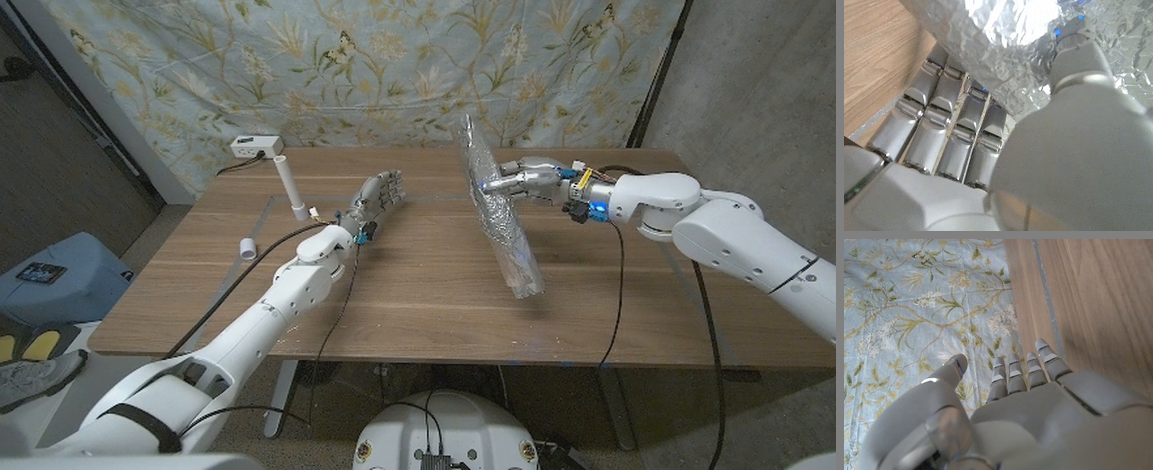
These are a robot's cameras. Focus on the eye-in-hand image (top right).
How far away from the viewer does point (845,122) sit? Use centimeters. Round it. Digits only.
30
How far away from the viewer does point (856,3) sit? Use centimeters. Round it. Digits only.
25
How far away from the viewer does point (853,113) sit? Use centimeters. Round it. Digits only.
31
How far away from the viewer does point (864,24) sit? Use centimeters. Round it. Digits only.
27
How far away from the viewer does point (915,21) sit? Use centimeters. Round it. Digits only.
39
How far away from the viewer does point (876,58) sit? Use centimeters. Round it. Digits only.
32
